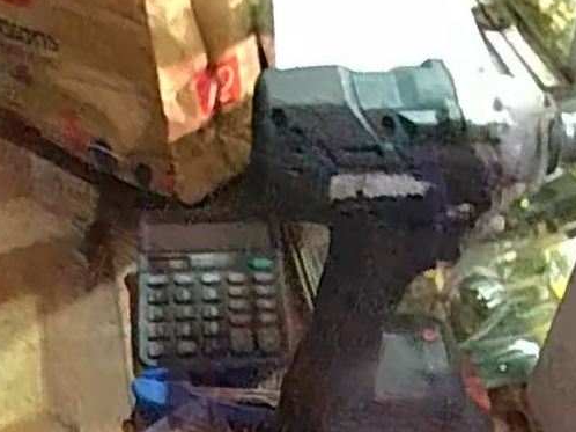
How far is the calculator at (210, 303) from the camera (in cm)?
71.4
